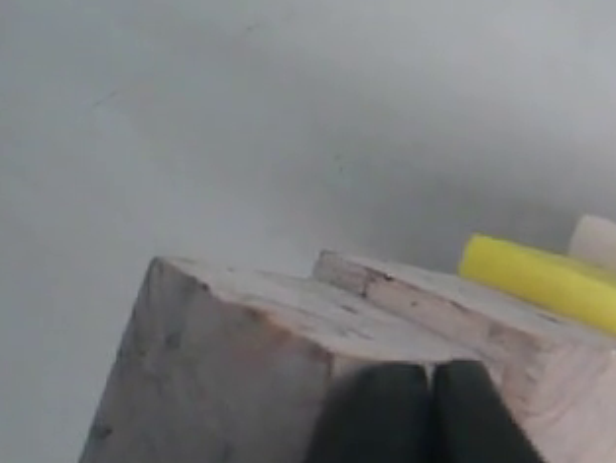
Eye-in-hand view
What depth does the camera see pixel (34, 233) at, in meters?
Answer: The depth is 0.592 meters.
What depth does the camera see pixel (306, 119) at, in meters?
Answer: The depth is 0.452 meters.
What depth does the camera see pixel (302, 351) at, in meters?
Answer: The depth is 0.120 meters.
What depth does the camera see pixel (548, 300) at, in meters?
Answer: The depth is 0.197 meters.
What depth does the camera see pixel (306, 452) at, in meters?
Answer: The depth is 0.117 meters.
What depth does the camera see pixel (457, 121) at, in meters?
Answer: The depth is 0.391 meters.
